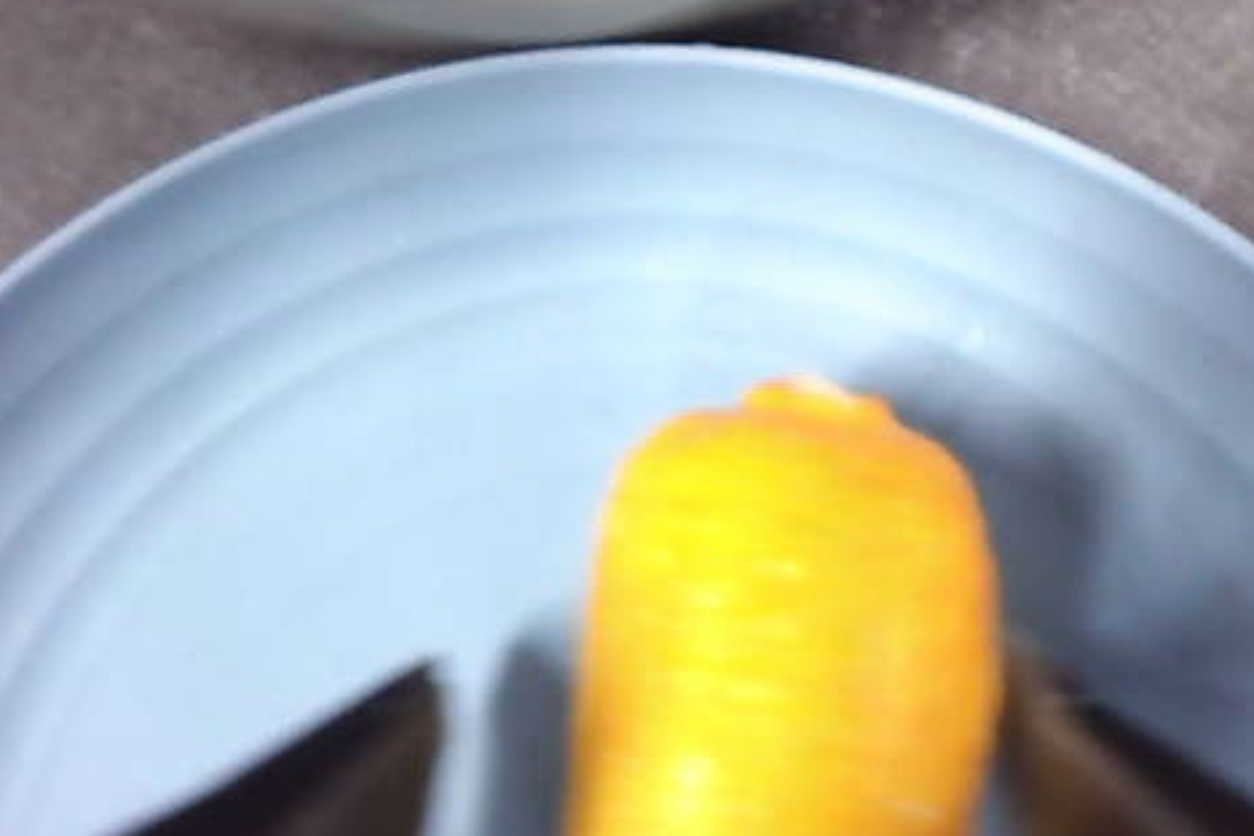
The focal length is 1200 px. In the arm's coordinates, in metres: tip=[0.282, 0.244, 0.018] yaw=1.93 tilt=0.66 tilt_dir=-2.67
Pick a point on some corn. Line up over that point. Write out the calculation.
Corn: at (778, 724)
Where the gripper would land: (730, 688)
Offset right in the image ≈ 0.006 m
Offset up in the image ≈ -0.007 m
Image right, in the arm's axes = (cos(yaw), sin(yaw)) = (cos(1.93), sin(1.93)) = (-0.352, 0.936)
Image up, in the arm's axes = (-sin(yaw), cos(yaw)) = (-0.936, -0.352)
Move = offset right × image right + offset up × image up = 0.006 × (-0.352, 0.936) + (-0.007) × (-0.936, -0.352) = (0.004, 0.008) m
Target = tip + move = (0.282, 0.244) + (0.004, 0.008) = (0.286, 0.252) m
Distance to move = √(0.004² + 0.008²) = 0.009 m
Already lined up (within 0.02 m)? 0.009 < 0.02, so yes
